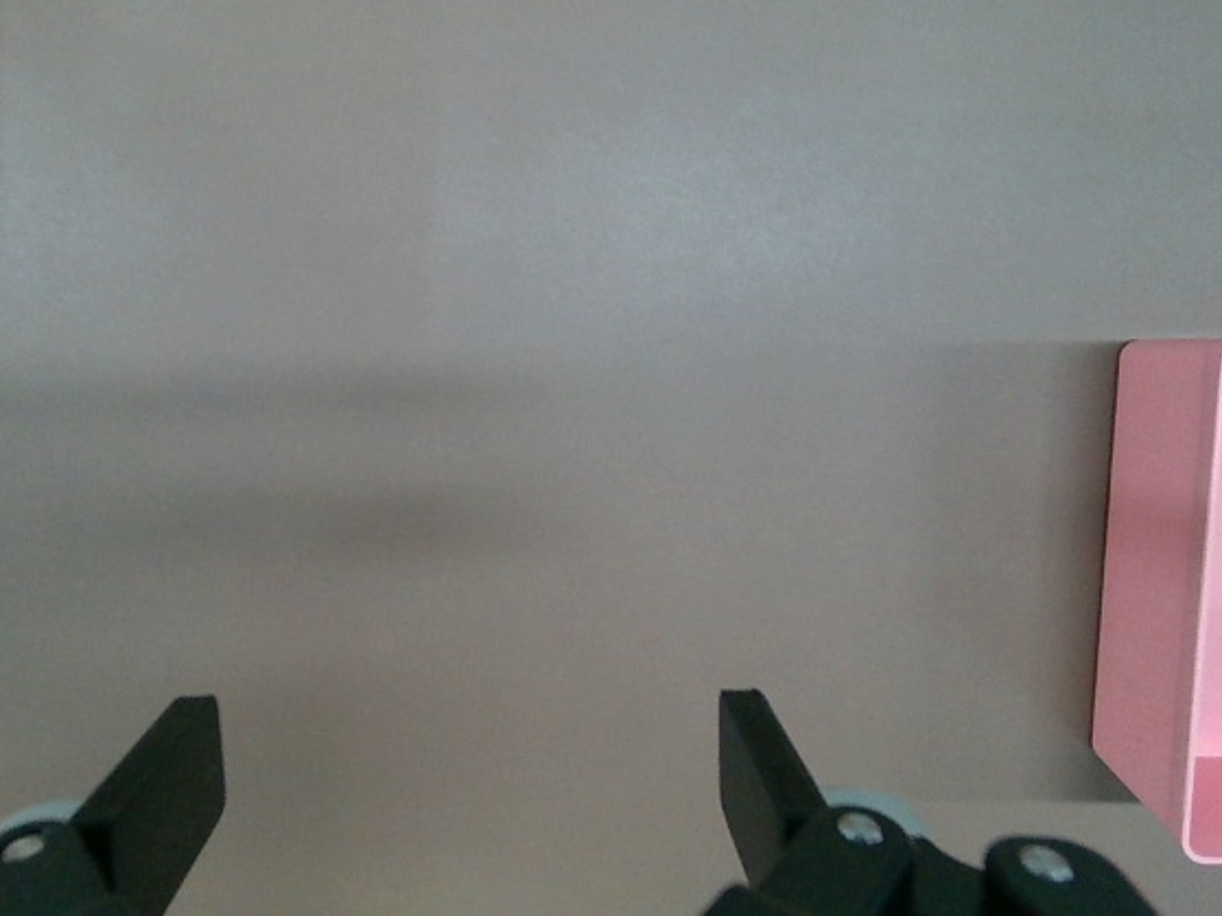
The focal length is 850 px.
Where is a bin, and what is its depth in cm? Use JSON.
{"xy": [1161, 589], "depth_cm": 52.8}
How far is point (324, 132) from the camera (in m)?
0.570
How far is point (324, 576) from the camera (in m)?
0.607
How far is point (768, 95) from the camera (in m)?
0.559
